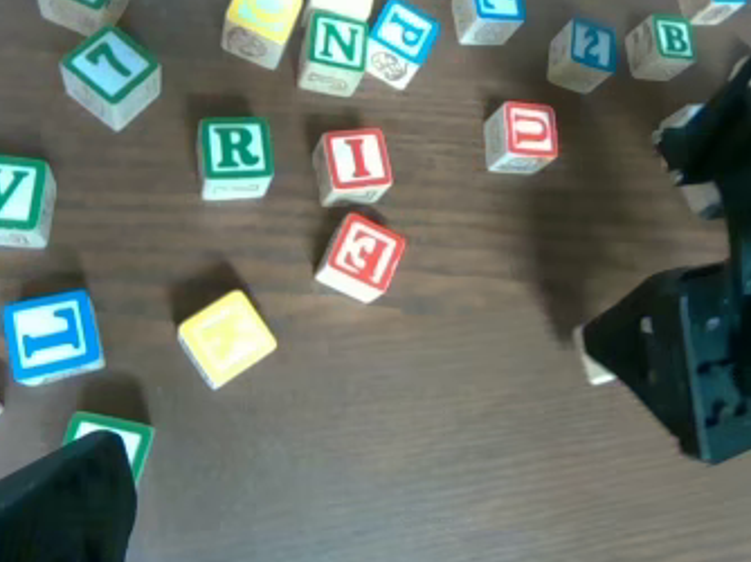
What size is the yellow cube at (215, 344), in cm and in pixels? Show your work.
Real size ≈ 3.2 cm
Edges: (191, 361), (259, 316)
Size in the image = √((259 − 191)² + (361 − 316)²) = 82 px
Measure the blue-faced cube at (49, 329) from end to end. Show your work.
Real size ≈ 3.2 cm
Edges: (42, 298), (60, 377)
Size in the image = √((60 − 42)² + (377 − 298)²) = 81 px
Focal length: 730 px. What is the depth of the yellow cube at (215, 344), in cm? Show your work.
Distance from the camera = focal length × real size ÷ size in the image = 730 × 3.2 ÷ 82 = 28.5 cm
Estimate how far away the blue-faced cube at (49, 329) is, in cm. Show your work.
Distance from the camera = focal length × real size ÷ size in the image = 730 × 3.2 ÷ 81 = 28.8 cm
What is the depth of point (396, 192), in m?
0.389
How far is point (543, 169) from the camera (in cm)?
42.7
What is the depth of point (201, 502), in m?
0.313
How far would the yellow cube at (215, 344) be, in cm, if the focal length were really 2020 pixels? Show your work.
Distance from the camera = focal length × real size ÷ size in the image = 2020 × 3.2 ÷ 82 = 78.8 cm
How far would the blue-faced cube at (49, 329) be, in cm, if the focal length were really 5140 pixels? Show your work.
Distance from the camera = focal length × real size ÷ size in the image = 5140 × 3.2 ÷ 81 = 203.1 cm
